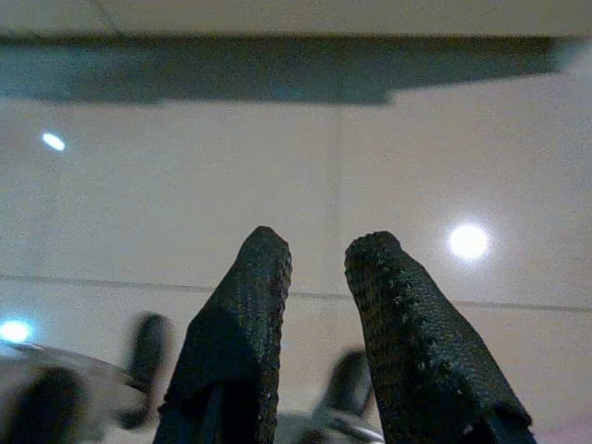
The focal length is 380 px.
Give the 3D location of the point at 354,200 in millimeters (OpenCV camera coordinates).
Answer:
(109, -33, 702)

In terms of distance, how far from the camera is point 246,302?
0.220 feet

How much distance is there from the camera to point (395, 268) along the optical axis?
0.076 meters

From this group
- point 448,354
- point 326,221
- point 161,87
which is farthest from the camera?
point 161,87

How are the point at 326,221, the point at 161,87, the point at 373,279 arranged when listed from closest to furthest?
the point at 373,279, the point at 326,221, the point at 161,87

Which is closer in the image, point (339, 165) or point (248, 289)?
point (248, 289)

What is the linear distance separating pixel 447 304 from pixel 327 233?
622 millimetres

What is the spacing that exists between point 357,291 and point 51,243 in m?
0.788

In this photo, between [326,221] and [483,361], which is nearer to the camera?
[483,361]

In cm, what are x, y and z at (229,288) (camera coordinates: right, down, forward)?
(-1.3, 1.3, 7.1)

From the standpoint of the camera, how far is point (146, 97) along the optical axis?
0.832m

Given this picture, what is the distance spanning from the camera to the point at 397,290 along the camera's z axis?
0.071 metres

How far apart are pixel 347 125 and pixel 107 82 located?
548 mm

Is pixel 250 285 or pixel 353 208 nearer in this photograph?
pixel 250 285

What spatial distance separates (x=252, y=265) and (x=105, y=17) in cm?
90.8

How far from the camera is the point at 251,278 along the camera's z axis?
0.241 feet

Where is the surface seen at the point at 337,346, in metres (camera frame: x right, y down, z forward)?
(0.069, 0.219, 0.637)

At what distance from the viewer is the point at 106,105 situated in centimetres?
83.0

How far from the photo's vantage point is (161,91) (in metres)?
0.833

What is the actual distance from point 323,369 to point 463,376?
61.4 centimetres

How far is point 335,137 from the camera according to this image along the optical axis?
73.7 centimetres

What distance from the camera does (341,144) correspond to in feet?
2.402

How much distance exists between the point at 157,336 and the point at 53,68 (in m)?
0.681
